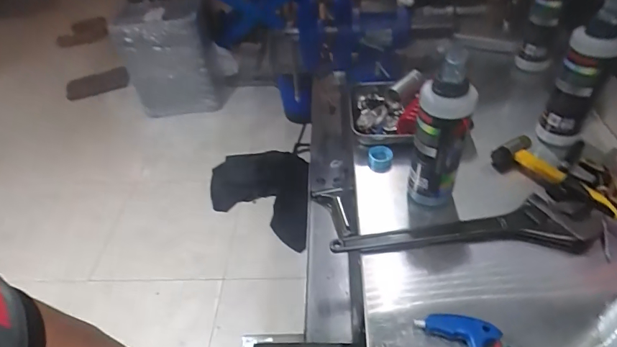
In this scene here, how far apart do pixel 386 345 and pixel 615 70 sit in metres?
0.623

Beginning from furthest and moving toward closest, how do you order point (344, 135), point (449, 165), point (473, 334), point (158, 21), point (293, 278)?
point (158, 21), point (293, 278), point (344, 135), point (449, 165), point (473, 334)

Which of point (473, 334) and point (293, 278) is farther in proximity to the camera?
point (293, 278)

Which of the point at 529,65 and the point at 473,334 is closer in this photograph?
the point at 473,334

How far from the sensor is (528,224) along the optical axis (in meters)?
0.672

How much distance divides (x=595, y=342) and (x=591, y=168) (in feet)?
1.067

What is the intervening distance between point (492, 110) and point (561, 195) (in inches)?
24.07

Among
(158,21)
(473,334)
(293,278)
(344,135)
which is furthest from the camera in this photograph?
(158,21)

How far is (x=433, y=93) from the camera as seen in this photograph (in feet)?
1.958

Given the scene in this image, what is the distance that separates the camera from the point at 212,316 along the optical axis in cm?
177.0

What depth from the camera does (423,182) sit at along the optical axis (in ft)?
2.337

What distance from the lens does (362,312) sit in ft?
2.337

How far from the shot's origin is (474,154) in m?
0.860

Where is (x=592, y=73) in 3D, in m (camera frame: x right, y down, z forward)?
(0.512, -0.181, 0.723)

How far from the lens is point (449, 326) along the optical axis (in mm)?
566

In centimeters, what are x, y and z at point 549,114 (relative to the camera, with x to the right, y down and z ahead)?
(49.2, -12.1, 81.9)

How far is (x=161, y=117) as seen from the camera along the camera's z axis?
2699mm

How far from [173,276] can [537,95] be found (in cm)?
164.0

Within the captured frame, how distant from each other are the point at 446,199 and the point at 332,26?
1.731ft

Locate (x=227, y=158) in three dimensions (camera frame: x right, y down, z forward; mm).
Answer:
(-494, -90, 2449)

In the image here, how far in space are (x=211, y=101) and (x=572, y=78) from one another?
83.11 inches

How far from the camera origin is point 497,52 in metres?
1.087
